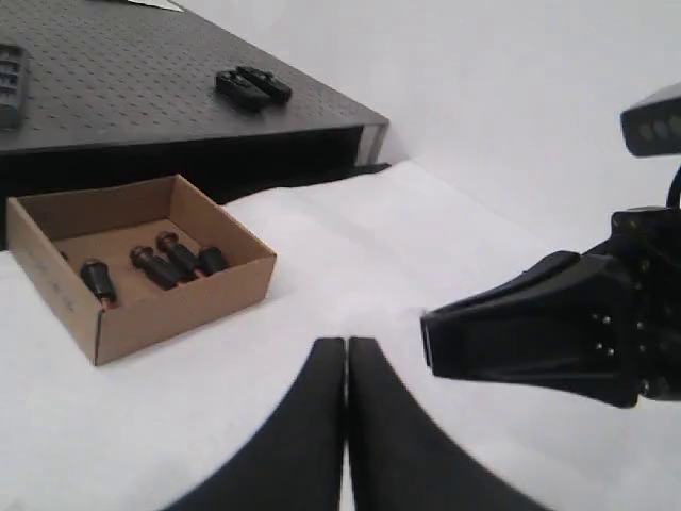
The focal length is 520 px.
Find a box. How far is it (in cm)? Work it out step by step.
Location: (181, 303)
Edge pixels: (37, 289), (226, 214)
Span in the image = sqrt((226 - 37)^2 + (289 - 214)^2) = 203 px
Actual span ≈ 15.8 cm
Distance = focal length * actual span / span in the image = 520 * 15.8 / 203 = 40.5 cm
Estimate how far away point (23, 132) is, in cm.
48.6
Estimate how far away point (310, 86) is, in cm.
90.0
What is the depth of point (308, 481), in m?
0.07
